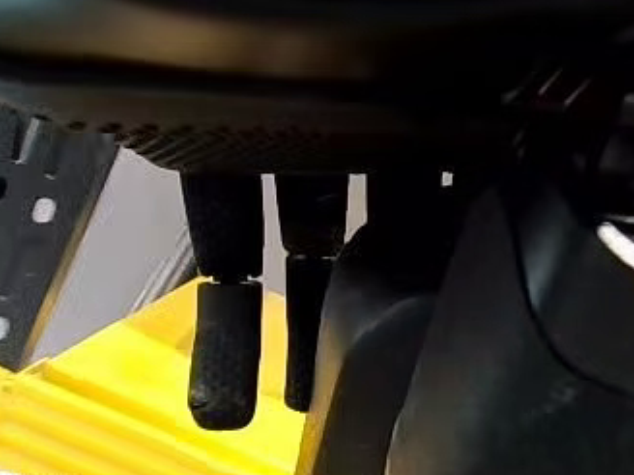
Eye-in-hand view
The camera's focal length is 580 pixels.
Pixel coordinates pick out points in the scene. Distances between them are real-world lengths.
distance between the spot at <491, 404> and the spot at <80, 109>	5.7 cm
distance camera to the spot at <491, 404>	6.2 cm
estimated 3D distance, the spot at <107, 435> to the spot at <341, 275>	25.4 cm
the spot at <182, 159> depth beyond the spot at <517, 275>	2.9 cm
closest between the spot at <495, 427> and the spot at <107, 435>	the spot at <495, 427>
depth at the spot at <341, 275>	8.7 cm
